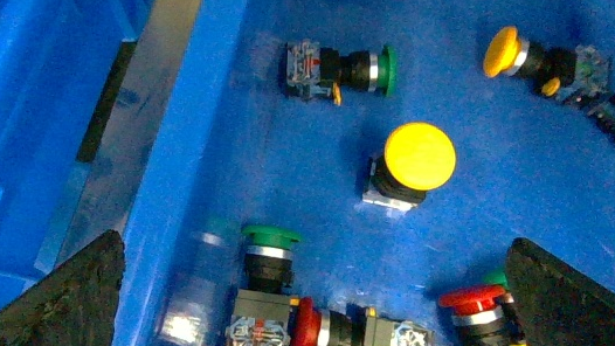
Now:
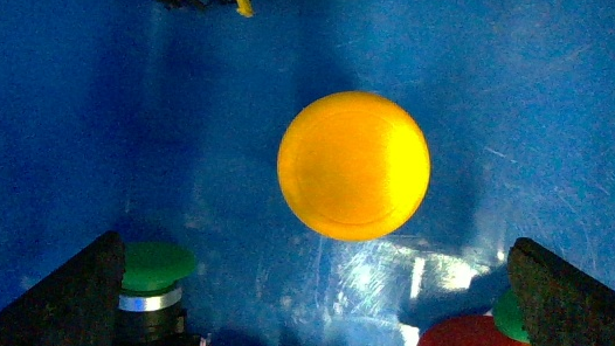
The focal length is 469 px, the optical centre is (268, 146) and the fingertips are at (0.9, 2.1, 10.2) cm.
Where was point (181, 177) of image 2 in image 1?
[289, 194]
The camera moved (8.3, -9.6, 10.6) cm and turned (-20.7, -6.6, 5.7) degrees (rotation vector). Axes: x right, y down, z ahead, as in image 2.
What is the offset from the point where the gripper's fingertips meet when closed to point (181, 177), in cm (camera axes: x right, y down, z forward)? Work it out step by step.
Match in image 1: (289, 194)
Lens distortion: small
Corrected for the turn = (289, 194) rotated by (20.7, 6.6, -5.7) degrees = (342, 16)
Disparity in x = 342 - 181 = 161 px
Pixels from centre = 342 - 268 = 74 px
Depth = (focal length * move right - pixels from centre * move ahead) / disparity = (469 * 8.3 - 74 * 10.6) / 161 = (3892.7 - 784.4) / 161 = 3108.3 / 161 = 19.3 cm
Right of the camera = (x - centre x) * depth / focal length = (181 - 268) * 19.3 / 469 = -3.6 cm
Down from the camera = (y - centre y) * depth / focal length = (177 - 146) * 19.3 / 469 = 1.3 cm
From the fingertips = (right, down, depth) - fingertips = (-3.6, 1.3, 19.3) - (0.9, 2.1, 10.2) = (-4.5, -0.8, 9.1) cm
Between the fingers? no
